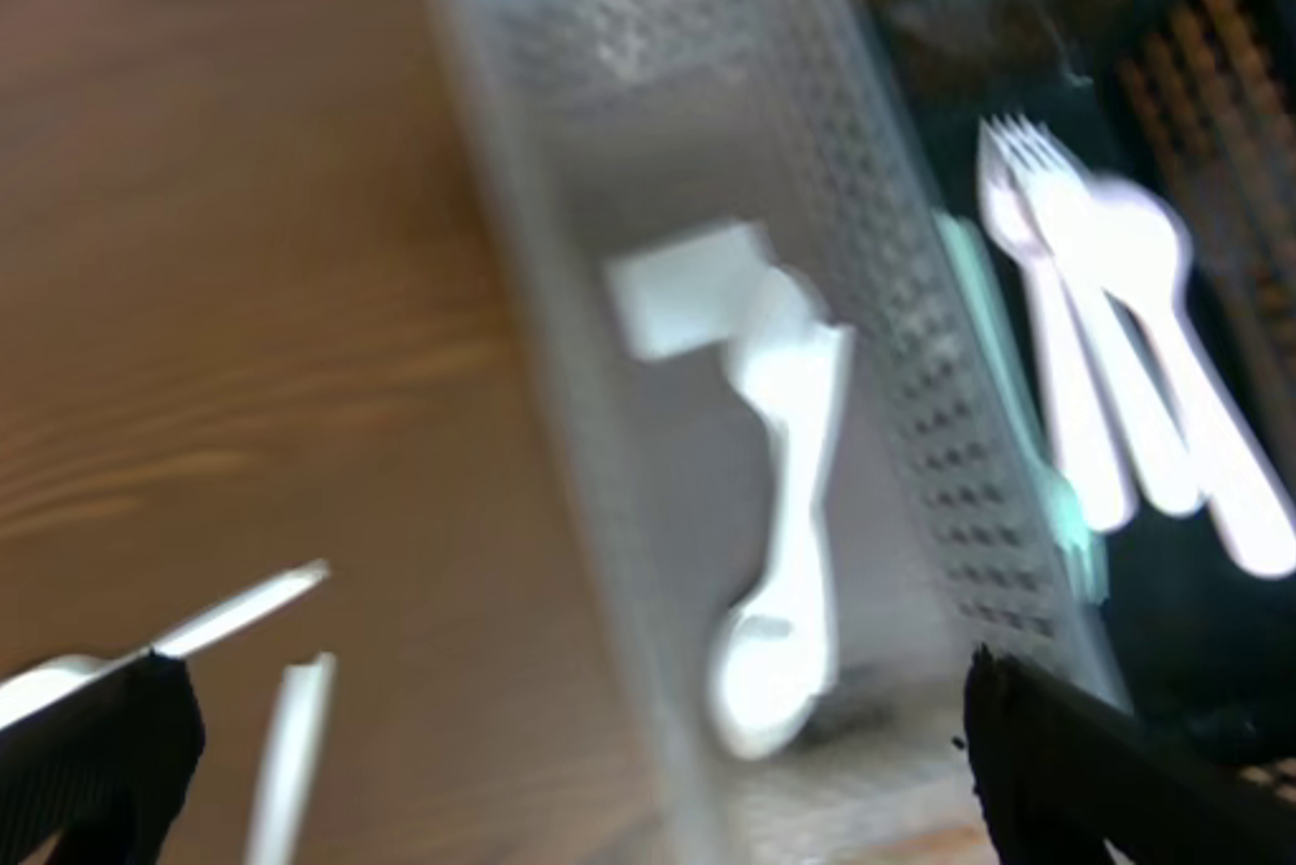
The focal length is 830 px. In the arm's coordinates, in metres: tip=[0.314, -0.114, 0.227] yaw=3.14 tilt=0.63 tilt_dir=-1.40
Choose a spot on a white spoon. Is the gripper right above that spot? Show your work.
White spoon: at (1137, 260)
Going straight down, the gripper lands at: (643, 588)
Offset right in the picture ≈ 0.189 m
Offset up in the picture ≈ 0.125 m
Picture right, in the arm's axes = (cos(yaw), sin(yaw)) = (cos(3.14), sin(3.14)) = (-1.000, 0.002)
Picture up, in the arm's axes = (-sin(yaw), cos(yaw)) = (-0.002, -1.000)
Move = offset right × picture right + offset up × picture up = 0.189 × (-1.000, 0.002) + 0.125 × (-0.002, -1.000) = (-0.189, -0.125) m
Goal = tip + move = (0.314, -0.114) + (-0.189, -0.125) = (0.125, -0.239) m
Length of the move = √((-0.189)² + (-0.125)²) = 0.227 m
Lined up (within 0.02 m)? 0.227 ≥ 0.02, so no
